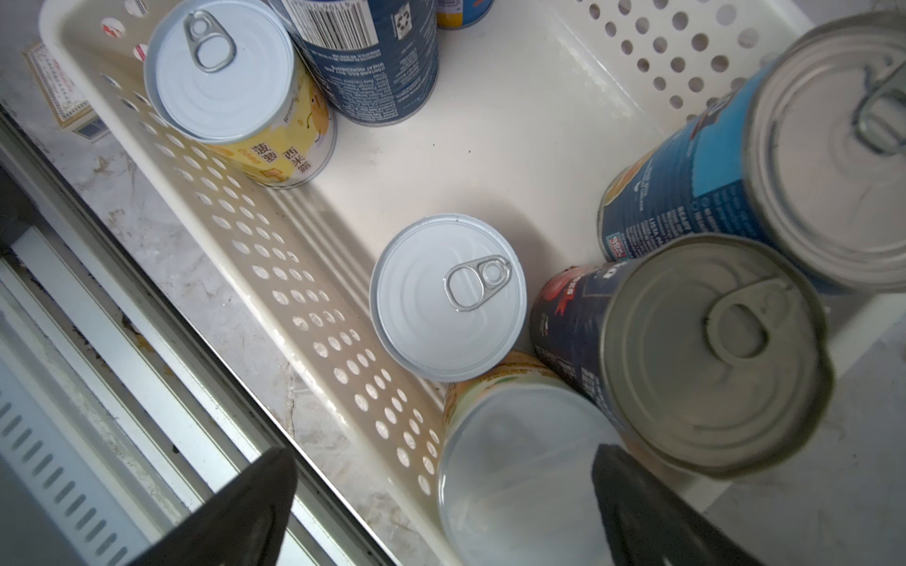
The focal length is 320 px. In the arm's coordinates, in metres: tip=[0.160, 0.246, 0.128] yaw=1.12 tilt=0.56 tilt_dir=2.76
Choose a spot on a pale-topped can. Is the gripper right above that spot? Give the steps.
Pale-topped can: at (520, 470)
Spot straight below the gripper: (451, 429)
Gap right in the image ≈ 0.026 m
Gap up in the image ≈ -0.013 m
Image right, in the arm's axes = (cos(yaw), sin(yaw)) = (cos(1.12), sin(1.12)) = (0.436, 0.900)
Image up, in the arm's axes = (-sin(yaw), cos(yaw)) = (-0.900, 0.436)
Move = gap right × image right + gap up × image up = 0.026 × (0.436, 0.900) + (-0.013) × (-0.900, 0.436) = (0.023, 0.018) m
Goal = tip + move = (0.160, 0.246) + (0.023, 0.018) = (0.183, 0.264) m
Distance to move = √(0.023² + 0.018²) = 0.029 m
Lined up (within 0.02 m)? 0.029 ≥ 0.02, so no
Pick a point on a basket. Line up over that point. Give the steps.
Basket: at (295, 274)
Spot straight below the gripper: (451, 429)
Gap right in the image ≈ -0.090 m
Gap up in the image ≈ 0.061 m
Image right, in the arm's axes = (cos(yaw), sin(yaw)) = (cos(1.12), sin(1.12)) = (0.436, 0.900)
Image up, in the arm's axes = (-sin(yaw), cos(yaw)) = (-0.900, 0.436)
Move = gap right × image right + gap up × image up = -0.090 × (0.436, 0.900) + 0.061 × (-0.900, 0.436) = (-0.094, -0.054) m
Goal = tip + move = (0.160, 0.246) + (-0.094, -0.054) = (0.066, 0.192) m
Distance to move = √((-0.094)² + (-0.054)²) = 0.108 m
Lined up before moving (within 0.02 m)? 0.108 ≥ 0.02, so no
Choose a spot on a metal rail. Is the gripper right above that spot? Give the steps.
Metal rail: at (161, 392)
Spot straight below the gripper: (451, 429)
Gap right in the image ≈ -0.200 m
Gap up in the image ≈ -0.010 m (as if seen from straight overhead; perspective puts the point's pixel above the landing spot)
Image right, in the arm's axes = (cos(yaw), sin(yaw)) = (cos(1.12), sin(1.12)) = (0.436, 0.900)
Image up, in the arm's axes = (-sin(yaw), cos(yaw)) = (-0.900, 0.436)
Move = gap right × image right + gap up × image up = -0.200 × (0.436, 0.900) + (-0.010) × (-0.900, 0.436) = (-0.078, -0.184) m
Goal = tip + move = (0.160, 0.246) + (-0.078, -0.184) = (0.082, 0.062) m
Distance to move = √((-0.078)² + (-0.184)²) = 0.200 m
Lined up (within 0.02 m)? 0.200 ≥ 0.02, so no
